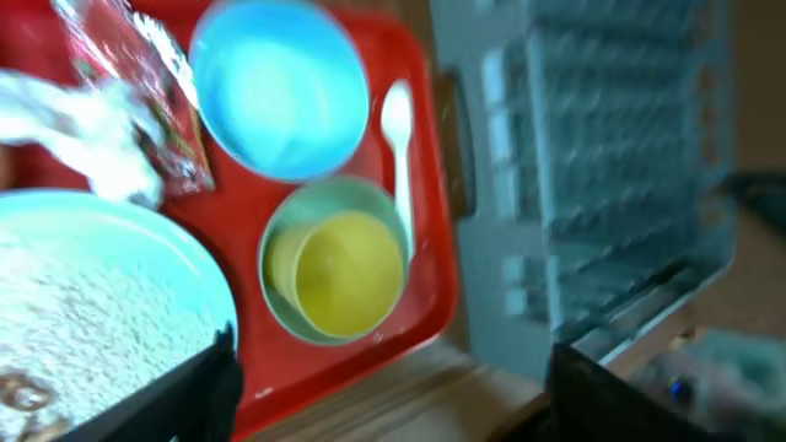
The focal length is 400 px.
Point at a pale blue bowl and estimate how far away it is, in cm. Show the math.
Location: (276, 65)
Edges: (198, 90), (367, 90)
Size in pixels = 367 - 198 = 169 px
Real size ≈ 11.3 cm
Depth = focal length · real size / size in pixels = 400 · 11.3 / 169 = 26.7 cm
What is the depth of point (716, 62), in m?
0.617
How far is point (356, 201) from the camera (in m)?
0.289
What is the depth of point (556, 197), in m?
0.485
